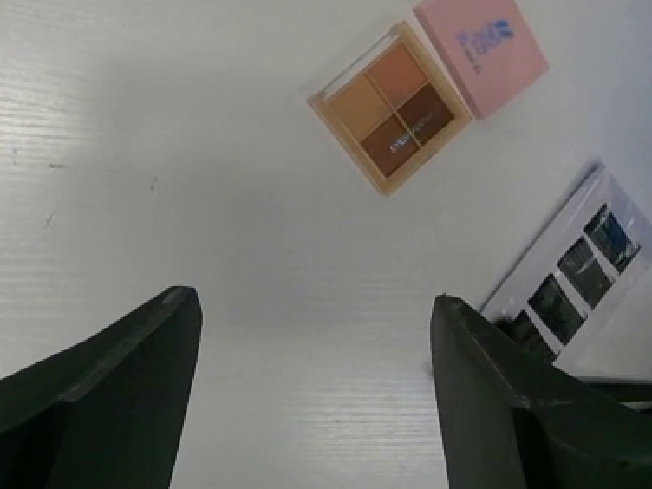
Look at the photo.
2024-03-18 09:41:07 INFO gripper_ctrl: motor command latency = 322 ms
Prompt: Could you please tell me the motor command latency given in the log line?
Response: 322 ms

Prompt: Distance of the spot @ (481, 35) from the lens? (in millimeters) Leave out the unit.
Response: 374

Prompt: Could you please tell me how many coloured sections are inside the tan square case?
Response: Four sections

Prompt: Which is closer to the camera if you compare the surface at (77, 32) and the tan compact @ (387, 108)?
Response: surface at (77, 32)

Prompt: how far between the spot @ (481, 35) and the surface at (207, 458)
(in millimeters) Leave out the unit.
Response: 277

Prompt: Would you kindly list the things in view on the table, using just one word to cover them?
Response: Cosmetics

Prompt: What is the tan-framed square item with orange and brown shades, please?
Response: An eyeshadow palette

